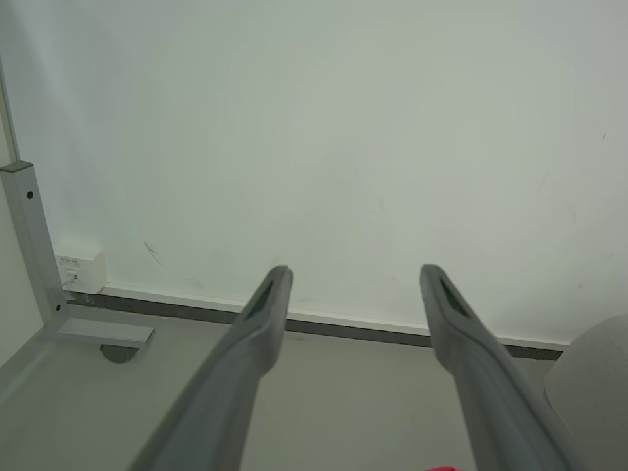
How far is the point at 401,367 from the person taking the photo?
736 millimetres

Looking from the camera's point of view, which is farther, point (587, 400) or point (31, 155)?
point (31, 155)

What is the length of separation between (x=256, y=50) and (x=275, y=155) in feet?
0.562

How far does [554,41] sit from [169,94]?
663 mm

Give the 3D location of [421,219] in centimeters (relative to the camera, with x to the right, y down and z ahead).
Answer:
(22.6, -3.4, 65.1)

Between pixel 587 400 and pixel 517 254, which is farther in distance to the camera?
pixel 517 254

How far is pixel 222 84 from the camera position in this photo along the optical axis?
1.847 feet

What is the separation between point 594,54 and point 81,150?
936 mm

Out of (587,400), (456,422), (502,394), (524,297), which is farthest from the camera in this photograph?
(524,297)

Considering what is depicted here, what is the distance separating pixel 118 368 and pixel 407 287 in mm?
625

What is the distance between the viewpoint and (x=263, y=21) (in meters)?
0.519

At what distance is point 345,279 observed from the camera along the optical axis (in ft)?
2.378

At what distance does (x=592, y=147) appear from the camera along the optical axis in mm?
565

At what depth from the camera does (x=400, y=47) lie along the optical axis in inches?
20.51

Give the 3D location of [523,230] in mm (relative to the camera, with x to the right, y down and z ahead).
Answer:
(457, -12, 649)

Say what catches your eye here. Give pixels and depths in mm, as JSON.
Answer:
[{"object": "grey seat", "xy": [622, 393], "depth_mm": 425}]

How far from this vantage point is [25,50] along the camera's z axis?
552 mm

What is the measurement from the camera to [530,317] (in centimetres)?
75.6
